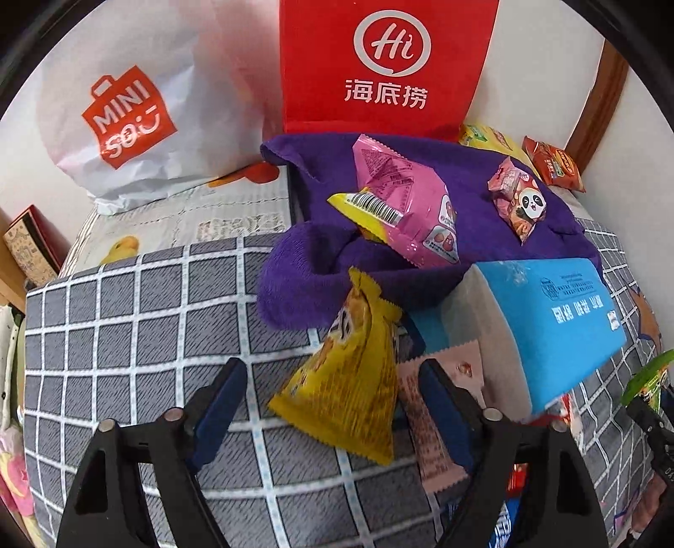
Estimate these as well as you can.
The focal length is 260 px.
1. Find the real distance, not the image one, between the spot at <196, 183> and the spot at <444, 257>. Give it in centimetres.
26.1 cm.
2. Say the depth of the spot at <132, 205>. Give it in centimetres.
22.2 cm.
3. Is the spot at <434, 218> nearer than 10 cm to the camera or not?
No.
